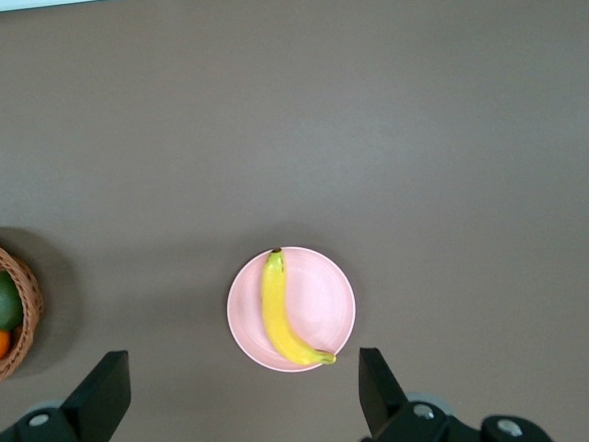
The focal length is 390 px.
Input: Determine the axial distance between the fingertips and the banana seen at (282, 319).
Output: 421 millimetres
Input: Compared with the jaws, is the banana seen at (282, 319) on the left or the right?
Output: right
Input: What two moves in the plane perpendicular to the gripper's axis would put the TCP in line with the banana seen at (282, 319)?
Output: 35 millimetres right, then 153 millimetres down
